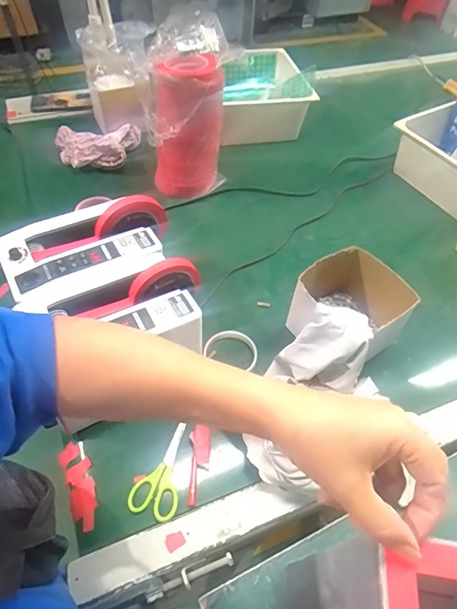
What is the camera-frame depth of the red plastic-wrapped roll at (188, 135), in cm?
79.2
